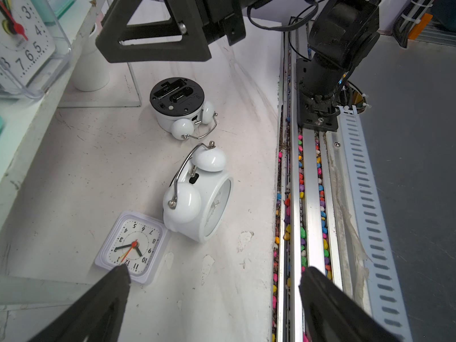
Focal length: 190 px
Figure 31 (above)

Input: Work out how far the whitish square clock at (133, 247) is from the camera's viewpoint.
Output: Approx. 212 millimetres
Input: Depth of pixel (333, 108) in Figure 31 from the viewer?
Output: Approx. 378 millimetres
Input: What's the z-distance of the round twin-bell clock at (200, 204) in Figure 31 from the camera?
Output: Approx. 179 millimetres
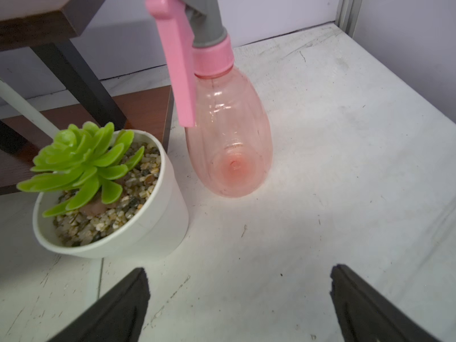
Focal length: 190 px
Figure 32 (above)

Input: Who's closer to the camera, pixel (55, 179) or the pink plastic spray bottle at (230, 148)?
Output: Pixel (55, 179)
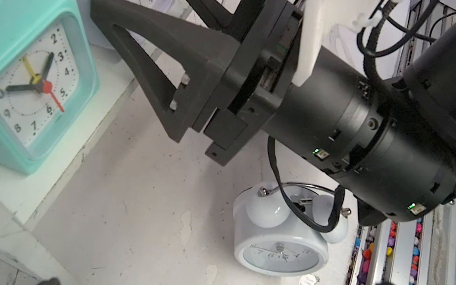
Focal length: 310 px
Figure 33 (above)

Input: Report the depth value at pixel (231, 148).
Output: Approx. 161 millimetres
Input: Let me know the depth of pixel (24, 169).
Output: Approx. 144 millimetres
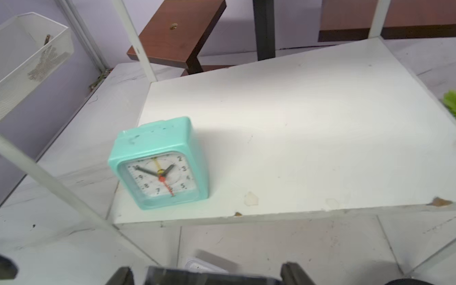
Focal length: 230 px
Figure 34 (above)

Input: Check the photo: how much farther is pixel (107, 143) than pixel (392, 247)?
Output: Approx. 213 millimetres
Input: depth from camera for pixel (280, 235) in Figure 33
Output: Approx. 249 millimetres
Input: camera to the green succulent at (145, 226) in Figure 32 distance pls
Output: Approx. 127 millimetres
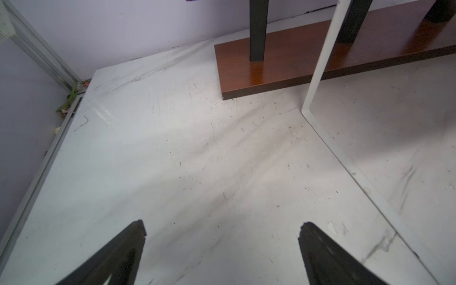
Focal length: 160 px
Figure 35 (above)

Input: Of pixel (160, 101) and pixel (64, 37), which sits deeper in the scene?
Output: Pixel (64, 37)
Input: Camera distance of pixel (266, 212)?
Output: Approx. 167 millimetres
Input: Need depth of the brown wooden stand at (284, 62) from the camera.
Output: Approx. 275 millimetres
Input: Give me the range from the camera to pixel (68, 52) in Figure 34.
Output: Approx. 530 millimetres
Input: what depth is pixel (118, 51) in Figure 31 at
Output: Approx. 138 millimetres
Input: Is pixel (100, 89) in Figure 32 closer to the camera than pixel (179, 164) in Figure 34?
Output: No
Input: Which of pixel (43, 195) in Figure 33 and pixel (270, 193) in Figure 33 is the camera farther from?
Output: Pixel (270, 193) in Figure 33
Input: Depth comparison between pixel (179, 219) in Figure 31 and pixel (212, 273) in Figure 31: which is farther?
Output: Pixel (212, 273) in Figure 31
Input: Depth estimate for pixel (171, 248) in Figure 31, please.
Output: Approx. 240 millimetres
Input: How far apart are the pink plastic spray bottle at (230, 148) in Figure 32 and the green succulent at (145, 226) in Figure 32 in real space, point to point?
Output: Approx. 81 millimetres
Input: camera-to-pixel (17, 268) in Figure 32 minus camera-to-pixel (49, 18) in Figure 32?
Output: Approx. 84 millimetres
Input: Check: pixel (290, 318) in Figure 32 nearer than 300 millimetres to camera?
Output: Yes
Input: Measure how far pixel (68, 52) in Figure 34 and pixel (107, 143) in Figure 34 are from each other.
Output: Approx. 237 millimetres
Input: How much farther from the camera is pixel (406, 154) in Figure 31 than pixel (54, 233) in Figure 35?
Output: 165 millimetres
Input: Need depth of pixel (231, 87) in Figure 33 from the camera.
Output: Approx. 133 millimetres
